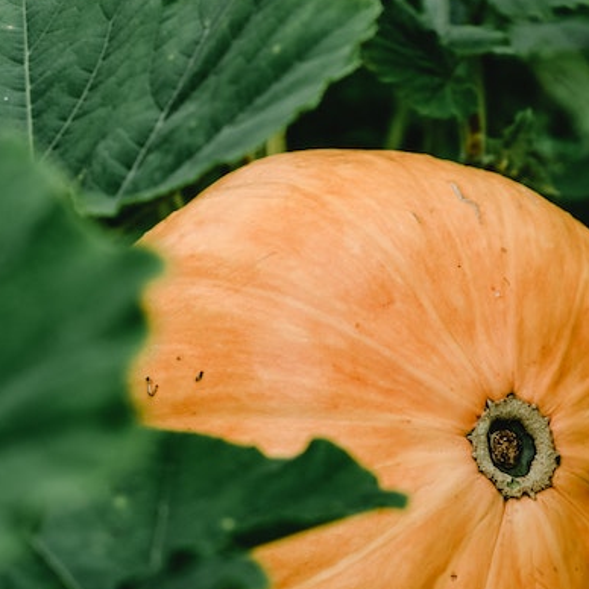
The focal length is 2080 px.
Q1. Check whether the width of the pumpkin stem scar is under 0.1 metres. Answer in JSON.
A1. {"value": true}

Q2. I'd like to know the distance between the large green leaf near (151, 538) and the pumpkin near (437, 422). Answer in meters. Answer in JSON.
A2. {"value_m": 0.324}

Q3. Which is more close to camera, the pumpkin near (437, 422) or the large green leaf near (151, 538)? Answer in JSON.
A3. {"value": "large green leaf"}

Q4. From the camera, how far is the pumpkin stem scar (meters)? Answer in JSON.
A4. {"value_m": 1.146}

